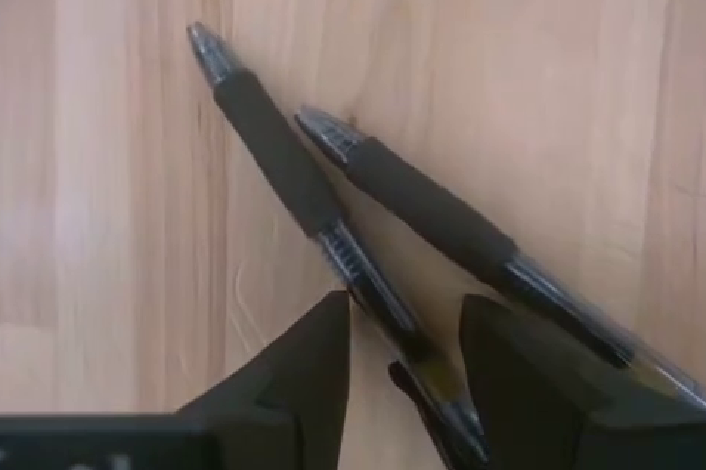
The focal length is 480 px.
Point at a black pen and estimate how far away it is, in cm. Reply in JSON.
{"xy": [440, 218], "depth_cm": 9.0}
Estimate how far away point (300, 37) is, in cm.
9.4
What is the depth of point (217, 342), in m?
0.103
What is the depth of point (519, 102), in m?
0.089
